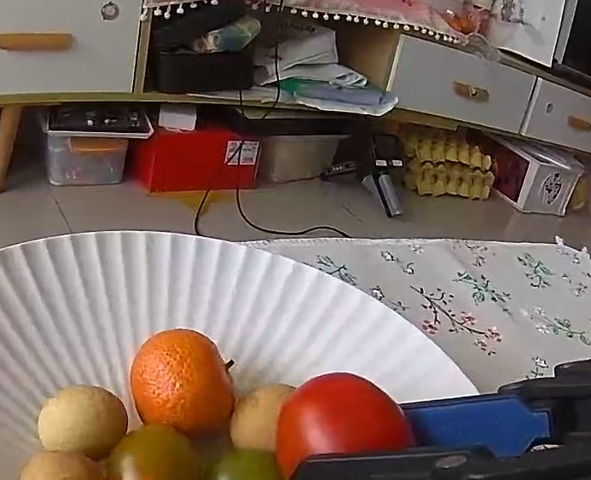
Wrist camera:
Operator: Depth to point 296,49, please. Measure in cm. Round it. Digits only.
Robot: 120
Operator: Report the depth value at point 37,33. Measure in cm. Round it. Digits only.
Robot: 89
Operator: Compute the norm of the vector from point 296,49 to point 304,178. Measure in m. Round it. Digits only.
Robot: 0.28
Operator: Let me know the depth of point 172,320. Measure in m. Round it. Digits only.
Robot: 0.23
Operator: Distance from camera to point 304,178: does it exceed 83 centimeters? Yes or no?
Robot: Yes.
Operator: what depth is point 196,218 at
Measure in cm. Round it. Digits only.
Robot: 108
